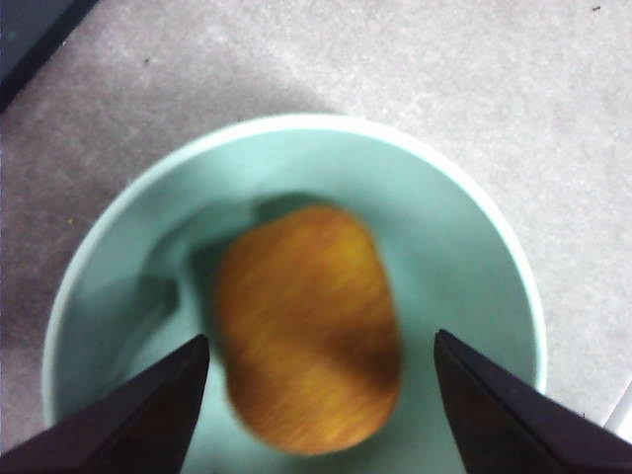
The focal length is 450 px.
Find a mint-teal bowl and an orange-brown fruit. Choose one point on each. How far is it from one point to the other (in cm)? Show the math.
Mint-teal bowl: pixel (474, 226), depth ~ 12.2 cm
Orange-brown fruit: pixel (305, 326), depth ~ 11.8 cm
Difference across the image ~ 5.3 cm
Depth difference = 12.2 - 11.8 = 0.4 cm
Distance = sqrt(difference across the image**2 + depth difference**2) = sqrt(5.3**2 + 0.4**2) = 5.3 cm
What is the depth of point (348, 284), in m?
0.123
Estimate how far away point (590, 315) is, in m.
0.183
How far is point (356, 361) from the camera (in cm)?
12.1
